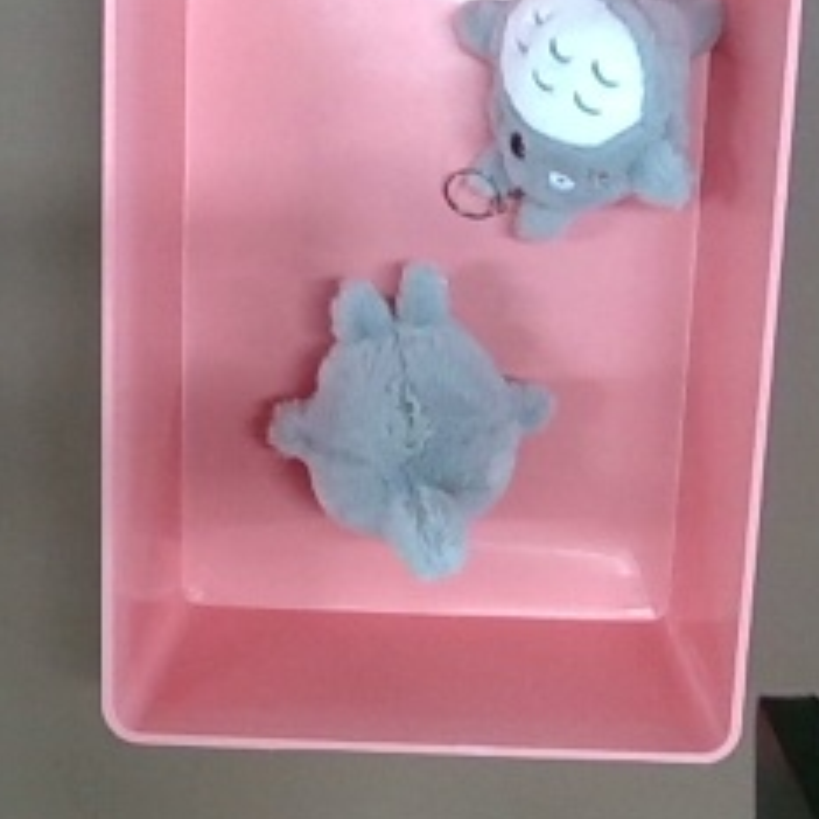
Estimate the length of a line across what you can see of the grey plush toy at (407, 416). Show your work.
Real size ≈ 8.9 cm
Edges: (345, 523), (460, 327)
Size in pixels = √((460 − 345)² + (523 − 327)²) = 227 px
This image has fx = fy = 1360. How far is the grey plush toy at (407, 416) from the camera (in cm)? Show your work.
Distance from the camera = focal length × real size / size in pixels = 1360 × 8.9 / 227 = 53.3 cm
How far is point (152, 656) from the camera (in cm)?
55.1
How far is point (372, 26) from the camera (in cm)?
56.5
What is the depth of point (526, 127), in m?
0.514
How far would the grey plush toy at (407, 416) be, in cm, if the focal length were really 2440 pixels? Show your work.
Distance from the camera = focal length × real size / size in pixels = 2440 × 8.9 / 227 = 95.7 cm
